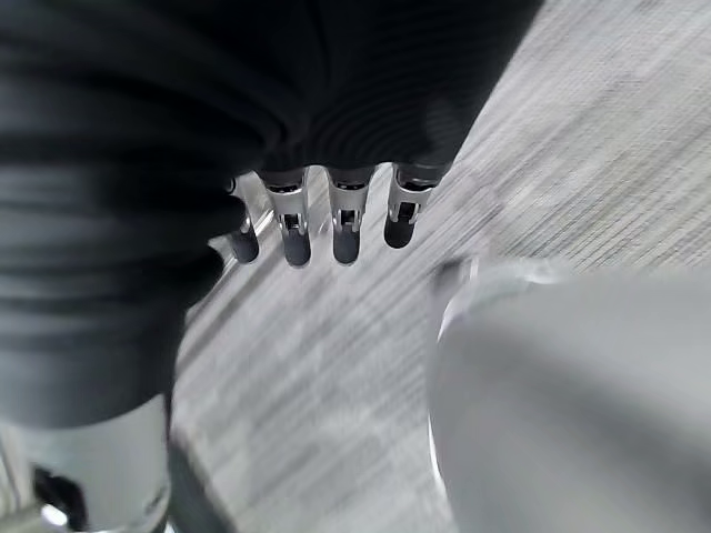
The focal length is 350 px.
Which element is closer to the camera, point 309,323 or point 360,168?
point 360,168

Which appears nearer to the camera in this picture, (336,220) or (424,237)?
(336,220)

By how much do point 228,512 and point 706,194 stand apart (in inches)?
46.42

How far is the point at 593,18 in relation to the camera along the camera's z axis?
0.52 meters

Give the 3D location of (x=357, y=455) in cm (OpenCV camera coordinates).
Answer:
(4.4, 39.5, 80.4)

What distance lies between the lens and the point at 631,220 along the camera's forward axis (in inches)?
20.68

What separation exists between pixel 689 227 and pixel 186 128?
0.69 metres

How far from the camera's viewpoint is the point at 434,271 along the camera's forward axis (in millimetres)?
675

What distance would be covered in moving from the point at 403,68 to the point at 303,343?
82.0 cm

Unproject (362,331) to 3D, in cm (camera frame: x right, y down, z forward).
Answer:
(5.4, 10.5, 76.5)

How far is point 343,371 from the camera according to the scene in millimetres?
801

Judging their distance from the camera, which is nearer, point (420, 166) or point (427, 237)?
point (420, 166)

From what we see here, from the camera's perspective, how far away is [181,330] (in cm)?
7.6

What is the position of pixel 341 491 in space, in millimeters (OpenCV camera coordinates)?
(9, 495, 836)

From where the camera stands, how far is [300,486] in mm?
888

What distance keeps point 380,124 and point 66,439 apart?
0.291 feet

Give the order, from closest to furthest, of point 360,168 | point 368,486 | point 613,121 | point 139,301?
1. point 139,301
2. point 360,168
3. point 613,121
4. point 368,486

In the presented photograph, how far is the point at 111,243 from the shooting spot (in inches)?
2.22

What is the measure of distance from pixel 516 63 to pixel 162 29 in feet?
2.29

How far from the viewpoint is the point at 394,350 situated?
2.399 feet

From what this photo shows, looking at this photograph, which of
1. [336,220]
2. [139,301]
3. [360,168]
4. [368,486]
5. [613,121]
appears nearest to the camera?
[139,301]

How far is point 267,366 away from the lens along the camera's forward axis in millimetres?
924

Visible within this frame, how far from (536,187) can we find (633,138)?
13.9cm
